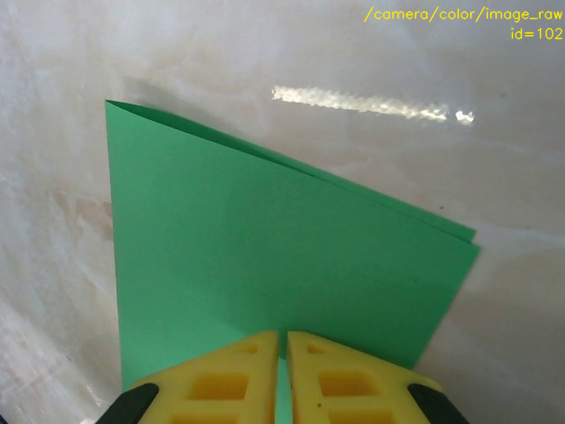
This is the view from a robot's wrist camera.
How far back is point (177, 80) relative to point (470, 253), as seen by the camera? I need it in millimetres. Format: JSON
{"value_mm": 26}
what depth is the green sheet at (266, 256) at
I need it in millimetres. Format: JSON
{"value_mm": 88}
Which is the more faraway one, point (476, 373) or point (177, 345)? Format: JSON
{"value": "point (177, 345)"}
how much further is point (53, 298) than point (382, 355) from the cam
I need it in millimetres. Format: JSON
{"value_mm": 95}
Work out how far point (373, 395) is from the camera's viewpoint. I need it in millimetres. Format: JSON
{"value_mm": 65}
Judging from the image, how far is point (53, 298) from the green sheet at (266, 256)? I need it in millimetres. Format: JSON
{"value_mm": 145}
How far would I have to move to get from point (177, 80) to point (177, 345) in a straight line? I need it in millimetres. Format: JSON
{"value_mm": 88}
